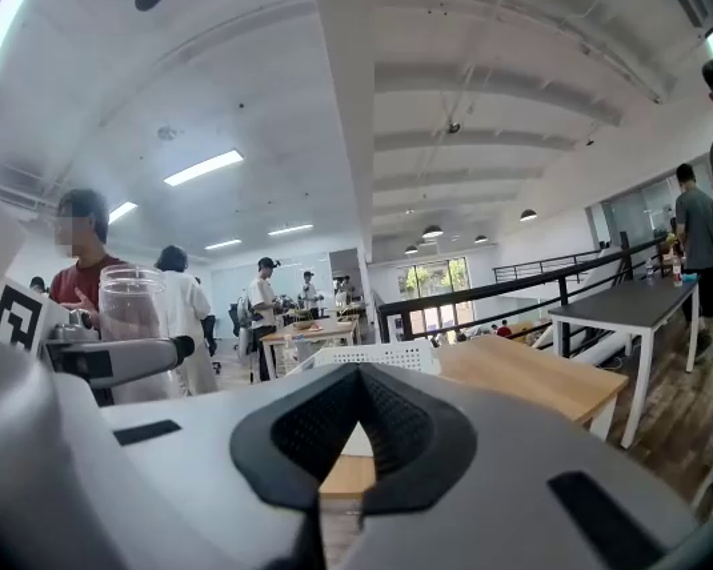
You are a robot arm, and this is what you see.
Which would the camera see as farther away: the spot at (268, 352) or the spot at (312, 133)?
The spot at (312, 133).
which one is more distant the spot at (396, 88) or the spot at (400, 203)
The spot at (400, 203).
Of the spot at (224, 269) and the spot at (415, 308), which is a longer way from the camera?
The spot at (224, 269).
How far off is the spot at (315, 239) from whoever took this picture? No need to be exact.
5.8 m.
